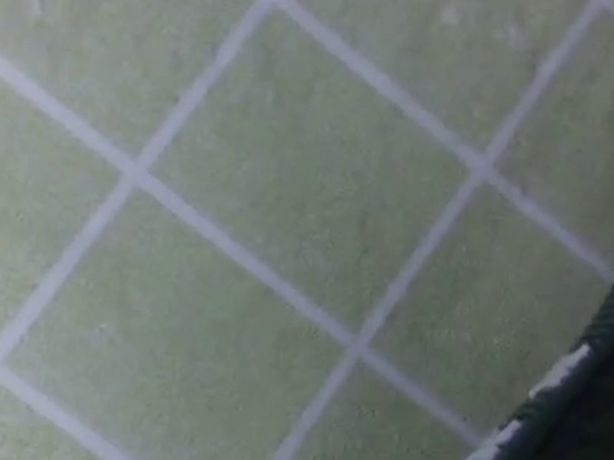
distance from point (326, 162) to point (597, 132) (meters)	0.053
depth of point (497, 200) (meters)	0.238
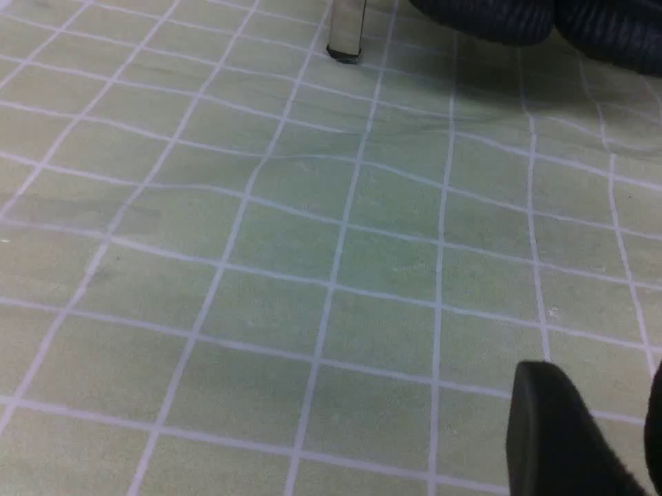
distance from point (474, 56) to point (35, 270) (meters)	0.322
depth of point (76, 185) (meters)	0.294
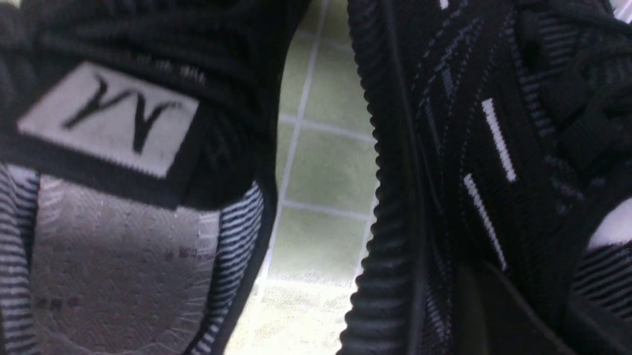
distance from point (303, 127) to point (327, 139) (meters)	0.013
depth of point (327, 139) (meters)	0.214
